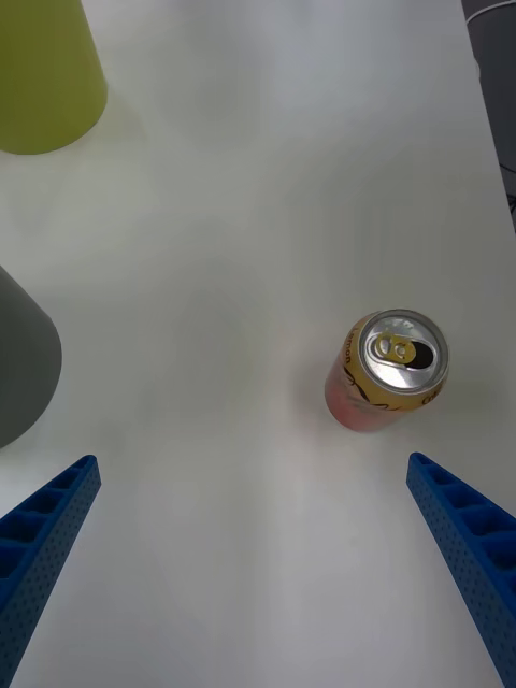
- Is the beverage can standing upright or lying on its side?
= The beverage can is standing upright.
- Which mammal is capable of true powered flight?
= The bat
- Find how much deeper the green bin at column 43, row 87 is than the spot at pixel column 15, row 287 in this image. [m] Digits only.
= 0.076
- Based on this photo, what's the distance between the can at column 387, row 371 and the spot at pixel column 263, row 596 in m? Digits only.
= 0.200
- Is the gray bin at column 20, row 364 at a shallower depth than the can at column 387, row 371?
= No
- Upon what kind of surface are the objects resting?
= A plain white surface
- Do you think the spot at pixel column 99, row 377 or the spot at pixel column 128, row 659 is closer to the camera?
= spot at pixel column 128, row 659
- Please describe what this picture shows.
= A small beverage can stands on a white surface between two blue gripper fingers, with a yellow-green object and a gray object partly visible at the left edge.
